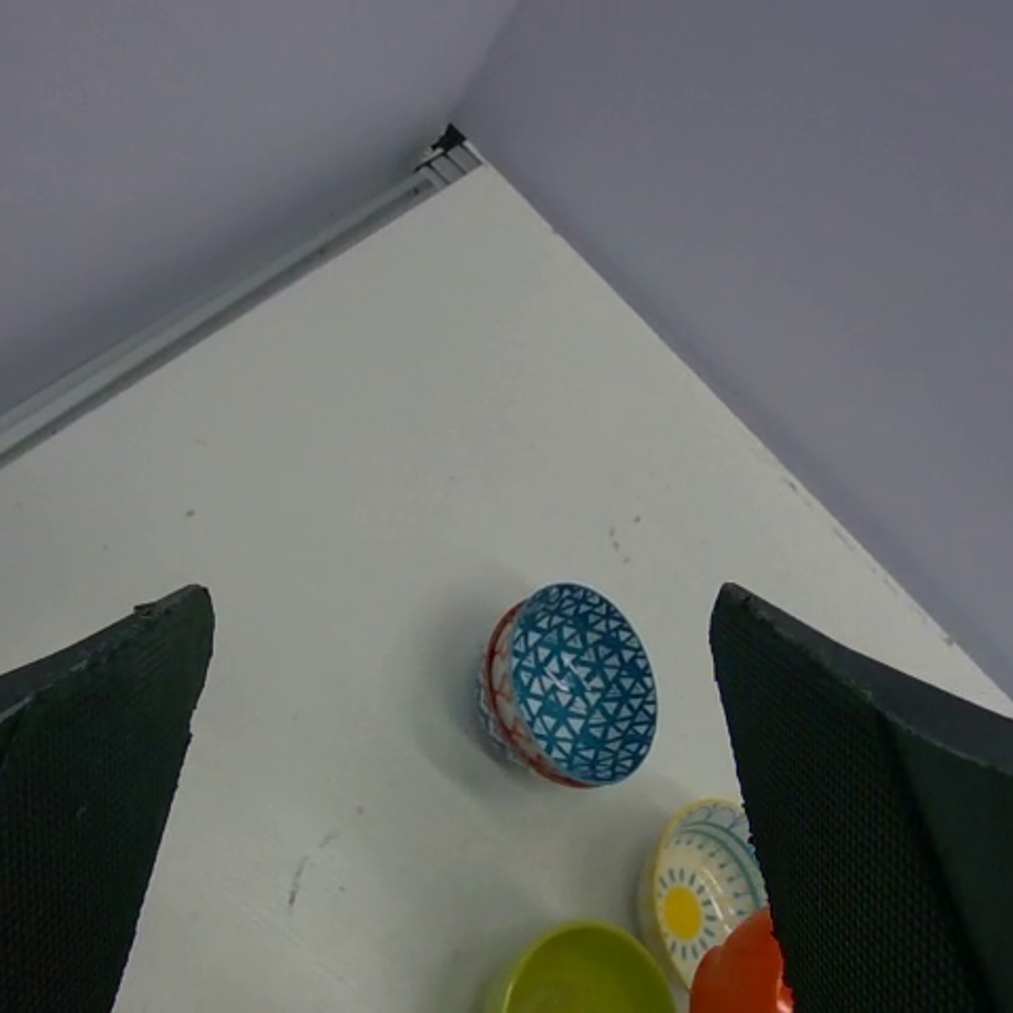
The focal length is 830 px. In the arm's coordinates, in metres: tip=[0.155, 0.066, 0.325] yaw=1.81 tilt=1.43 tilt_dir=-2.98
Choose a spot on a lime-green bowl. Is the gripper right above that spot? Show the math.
Lime-green bowl: at (589, 969)
Spot straight below the gripper: (140, 881)
Offset right in the image ~ 0.232 m
Offset up in the image ~ -0.032 m
Image right, in the arm's axes = (cos(yaw), sin(yaw)) = (cos(1.81), sin(1.81)) = (-0.237, 0.972)
Image up, in the arm's axes = (-sin(yaw), cos(yaw)) = (-0.972, -0.237)
Move = offset right * image right + offset up * image up = 0.232 * (-0.237, 0.972) + (-0.032) * (-0.972, -0.237) = (-0.024, 0.233) m
Goal = tip + move = (0.155, 0.066) + (-0.024, 0.233) = (0.131, 0.299) m
Length of the move = sqrt((-0.024)**2 + 0.233**2) = 0.234 m
Lined up (within 0.02 m)? 0.234 >= 0.02, so no
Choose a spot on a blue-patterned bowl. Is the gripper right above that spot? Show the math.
Blue-patterned bowl: at (583, 686)
Spot straight below the gripper: (140, 881)
Offset right in the image ~ 0.238 m
Offset up in the image ~ 0.129 m
Image right, in the arm's axes = (cos(yaw), sin(yaw)) = (cos(1.81), sin(1.81)) = (-0.237, 0.972)
Image up, in the arm's axes = (-sin(yaw), cos(yaw)) = (-0.972, -0.237)
Move = offset right * image right + offset up * image up = 0.238 * (-0.237, 0.972) + 0.129 * (-0.972, -0.237) = (-0.182, 0.201) m
Goal = tip + move = (0.155, 0.066) + (-0.182, 0.201) = (-0.027, 0.267) m
Length of the move = sqrt((-0.182)**2 + 0.201**2) = 0.271 m
Lined up (within 0.02 m)? 0.271 >= 0.02, so no
